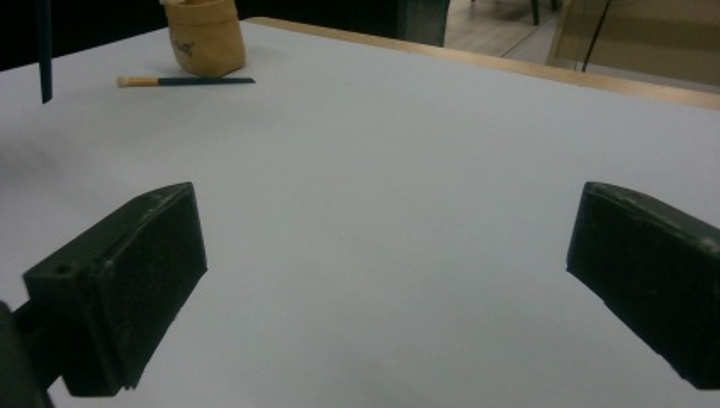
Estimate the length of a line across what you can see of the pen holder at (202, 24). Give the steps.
Actual size: about 7.9 cm
Opposite edges: (170, 42), (240, 29)
Size in pixels = sqrt((240 - 170)^2 + (42 - 29)^2) = 71 px
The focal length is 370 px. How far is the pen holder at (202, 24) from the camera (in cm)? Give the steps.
Depth = focal length * actual size / size in pixels = 370 * 7.9 / 71 = 41.2 cm
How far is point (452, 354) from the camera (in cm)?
16.5
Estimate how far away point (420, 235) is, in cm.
22.3
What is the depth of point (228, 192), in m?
0.261
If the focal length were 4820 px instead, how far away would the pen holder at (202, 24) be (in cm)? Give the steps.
Depth = focal length * actual size / size in pixels = 4820 * 7.9 / 71 = 536.3 cm
